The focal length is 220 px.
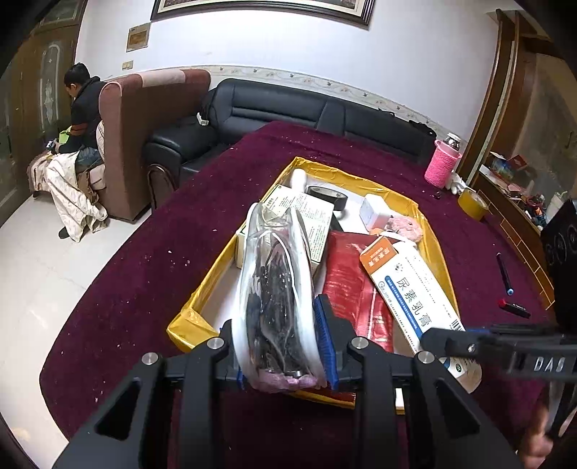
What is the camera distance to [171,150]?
1041 mm

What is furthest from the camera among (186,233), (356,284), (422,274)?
(186,233)

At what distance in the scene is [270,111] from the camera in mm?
1356

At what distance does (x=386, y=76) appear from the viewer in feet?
4.113

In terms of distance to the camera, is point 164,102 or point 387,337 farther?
point 164,102

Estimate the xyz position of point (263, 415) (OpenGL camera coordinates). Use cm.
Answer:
(-1.7, -12.1, -12.1)

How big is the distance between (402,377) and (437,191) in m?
0.656

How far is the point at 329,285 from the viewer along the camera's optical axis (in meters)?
0.180

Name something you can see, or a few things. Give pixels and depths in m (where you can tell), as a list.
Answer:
- pink cup [447,162]: 0.519 m
- yellow tray [191,325]: 0.116 m
- white carton [307,220]

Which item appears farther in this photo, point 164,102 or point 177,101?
point 177,101

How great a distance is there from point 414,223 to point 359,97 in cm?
163.5

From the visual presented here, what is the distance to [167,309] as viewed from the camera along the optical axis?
15.6 centimetres

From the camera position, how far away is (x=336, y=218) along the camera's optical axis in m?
0.308

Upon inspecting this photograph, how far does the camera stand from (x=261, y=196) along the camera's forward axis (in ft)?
1.021

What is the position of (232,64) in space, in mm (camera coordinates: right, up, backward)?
(-451, 1452, -1331)

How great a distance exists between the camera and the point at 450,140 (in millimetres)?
488

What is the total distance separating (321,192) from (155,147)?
1.195 m

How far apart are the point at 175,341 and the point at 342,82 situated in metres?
1.878
